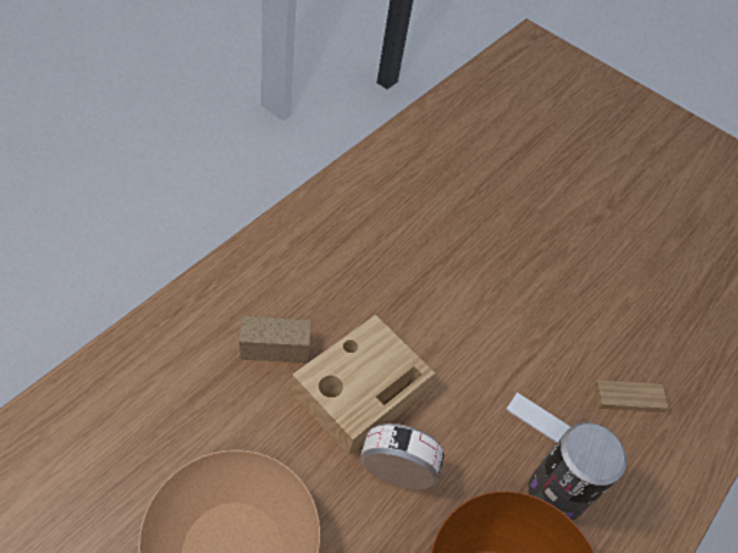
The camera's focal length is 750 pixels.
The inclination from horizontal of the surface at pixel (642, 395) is 0 degrees.
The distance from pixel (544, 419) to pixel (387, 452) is 0.228 m.
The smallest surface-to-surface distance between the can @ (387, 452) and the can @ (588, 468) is 0.103 m.
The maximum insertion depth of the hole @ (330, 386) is 0.042 m.
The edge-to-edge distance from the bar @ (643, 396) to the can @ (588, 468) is 0.097 m.
